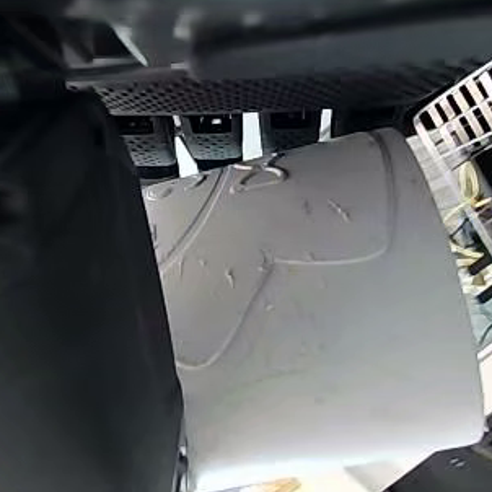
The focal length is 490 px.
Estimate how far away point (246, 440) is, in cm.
8.4
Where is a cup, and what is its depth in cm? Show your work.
Pixel: (326, 298)
Edges: (289, 152), (344, 465)
Apparent size = sqrt((344 - 289)^2 + (465 - 152)^2) = 318 px
Actual size: about 5.8 cm
Depth = focal length * actual size / apparent size = 490 * 5.8 / 318 = 8.9 cm
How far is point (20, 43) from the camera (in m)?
0.05
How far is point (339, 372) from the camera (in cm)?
8.2
